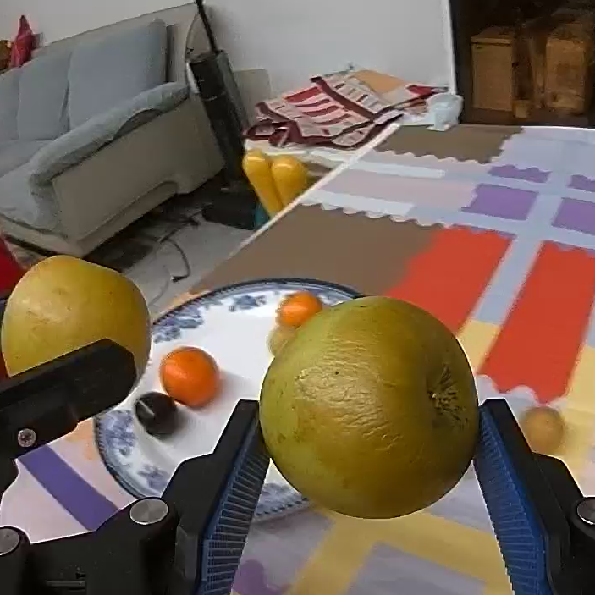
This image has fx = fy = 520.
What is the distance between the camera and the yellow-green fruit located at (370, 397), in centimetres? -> 9.6
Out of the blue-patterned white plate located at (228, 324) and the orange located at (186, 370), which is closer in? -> orange
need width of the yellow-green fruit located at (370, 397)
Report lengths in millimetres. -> 45
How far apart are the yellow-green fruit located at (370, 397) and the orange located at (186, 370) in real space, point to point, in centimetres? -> 25.2
